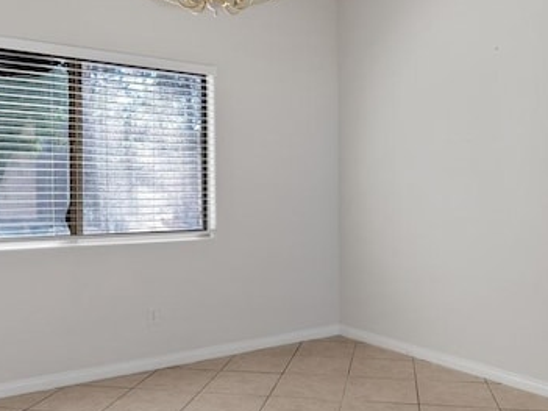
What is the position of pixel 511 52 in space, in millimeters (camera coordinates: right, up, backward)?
(1384, 893, -3379)

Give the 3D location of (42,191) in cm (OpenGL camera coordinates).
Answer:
(-137, 8, -347)

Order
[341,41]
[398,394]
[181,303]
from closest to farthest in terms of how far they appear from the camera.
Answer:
[398,394] → [181,303] → [341,41]

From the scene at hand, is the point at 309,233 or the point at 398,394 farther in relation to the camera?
the point at 309,233

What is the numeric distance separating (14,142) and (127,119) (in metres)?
0.70

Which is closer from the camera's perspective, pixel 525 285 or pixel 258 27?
pixel 525 285

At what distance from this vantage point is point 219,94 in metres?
4.06

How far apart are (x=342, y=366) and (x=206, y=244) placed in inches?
48.2

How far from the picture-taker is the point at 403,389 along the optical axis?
336 cm

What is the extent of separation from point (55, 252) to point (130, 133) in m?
0.88

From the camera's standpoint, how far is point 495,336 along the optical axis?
11.5 ft

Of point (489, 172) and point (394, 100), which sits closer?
point (489, 172)

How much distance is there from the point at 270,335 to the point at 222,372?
0.71 meters

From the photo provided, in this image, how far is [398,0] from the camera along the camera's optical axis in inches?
162

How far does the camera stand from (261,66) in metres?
4.26

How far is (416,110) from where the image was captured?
3989 mm

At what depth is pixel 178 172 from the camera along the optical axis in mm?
3971

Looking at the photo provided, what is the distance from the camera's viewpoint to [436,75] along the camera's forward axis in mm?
3837

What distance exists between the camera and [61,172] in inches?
139

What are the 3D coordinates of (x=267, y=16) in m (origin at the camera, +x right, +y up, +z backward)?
(-0.05, 1.39, -4.28)

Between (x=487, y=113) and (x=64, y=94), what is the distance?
2564mm

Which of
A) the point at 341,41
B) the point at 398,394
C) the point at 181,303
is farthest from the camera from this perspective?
the point at 341,41

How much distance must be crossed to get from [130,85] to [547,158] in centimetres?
255
